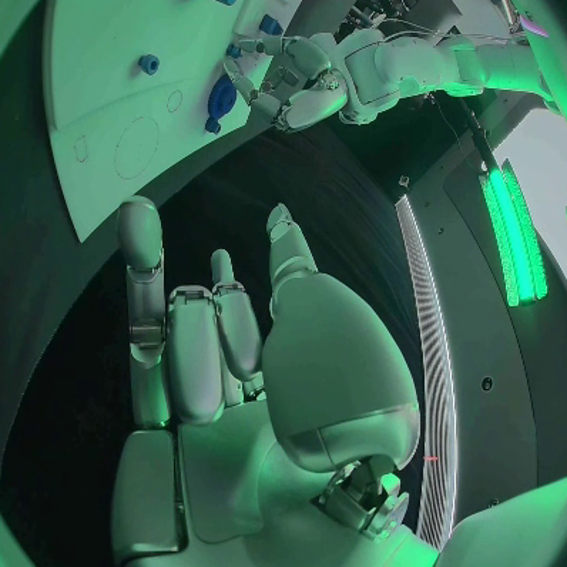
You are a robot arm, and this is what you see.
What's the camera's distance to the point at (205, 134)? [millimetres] about 276 mm
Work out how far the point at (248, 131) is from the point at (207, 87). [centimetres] about 31.5 cm
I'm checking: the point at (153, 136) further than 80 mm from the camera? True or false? true
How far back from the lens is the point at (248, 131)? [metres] about 0.484 m
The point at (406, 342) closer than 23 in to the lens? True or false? false
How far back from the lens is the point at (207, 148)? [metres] about 0.335 m
